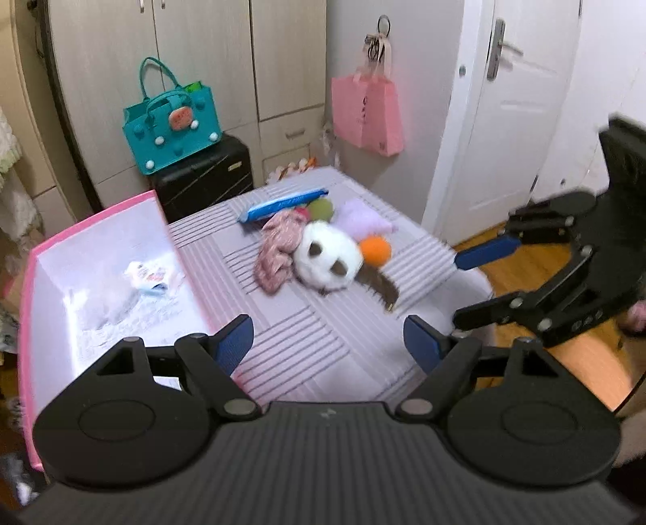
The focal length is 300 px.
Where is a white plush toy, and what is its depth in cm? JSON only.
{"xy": [328, 259], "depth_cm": 33.4}
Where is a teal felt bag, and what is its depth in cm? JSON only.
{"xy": [166, 128], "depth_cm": 76.5}
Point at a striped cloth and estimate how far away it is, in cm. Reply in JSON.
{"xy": [337, 347], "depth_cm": 31.9}
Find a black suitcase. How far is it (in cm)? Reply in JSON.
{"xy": [216, 174], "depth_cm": 92.4}
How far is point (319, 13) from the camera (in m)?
0.969
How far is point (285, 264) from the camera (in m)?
0.333
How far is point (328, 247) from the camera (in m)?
0.335
